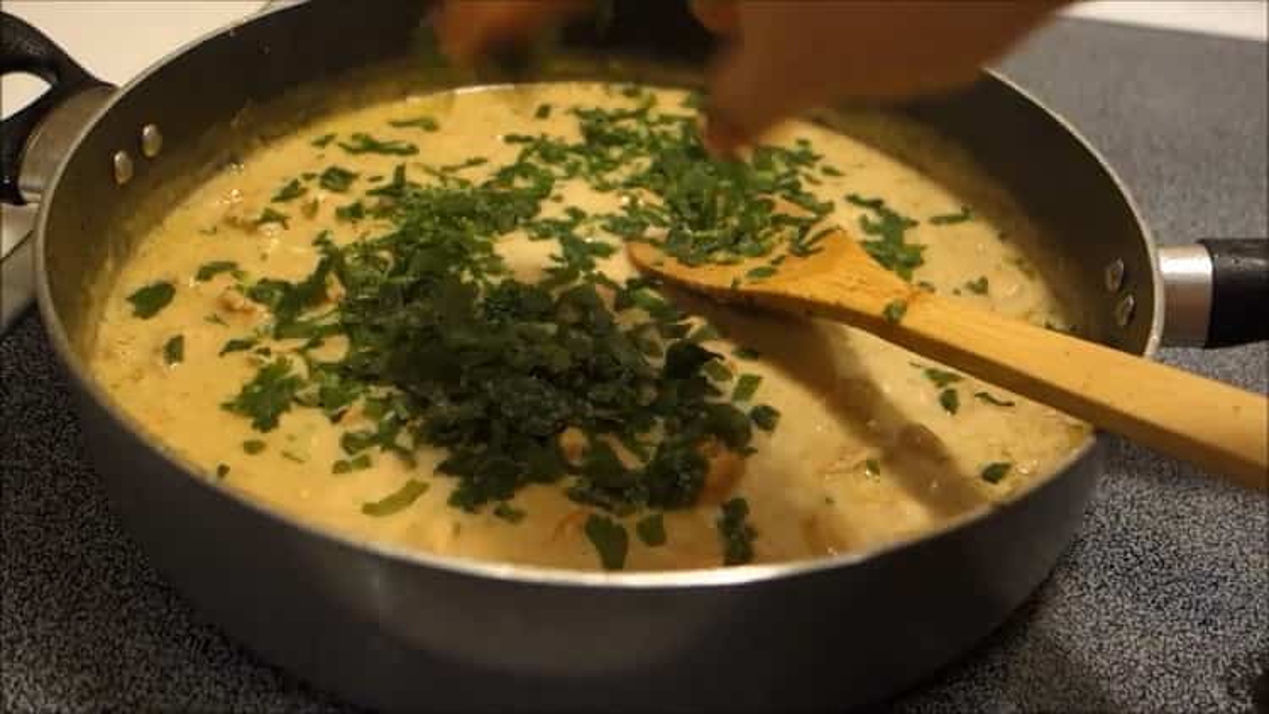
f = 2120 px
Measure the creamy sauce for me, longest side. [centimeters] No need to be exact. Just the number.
25

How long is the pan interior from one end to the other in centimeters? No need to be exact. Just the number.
28

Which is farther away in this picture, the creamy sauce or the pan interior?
pan interior

